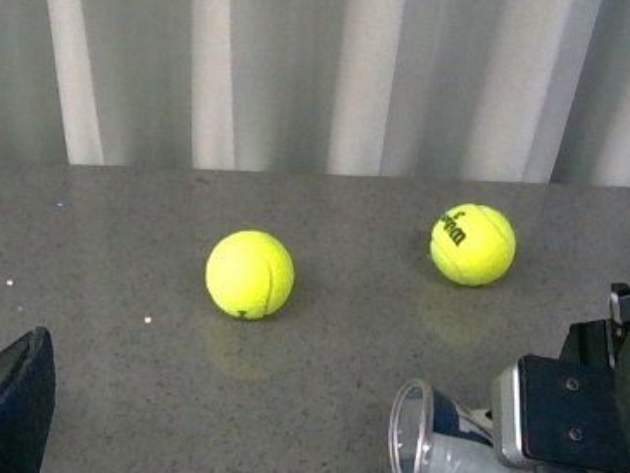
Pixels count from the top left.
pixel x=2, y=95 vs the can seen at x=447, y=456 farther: pixel x=2, y=95
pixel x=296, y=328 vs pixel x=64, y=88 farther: pixel x=64, y=88
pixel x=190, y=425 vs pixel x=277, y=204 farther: pixel x=277, y=204
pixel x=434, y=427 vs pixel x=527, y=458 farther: pixel x=434, y=427
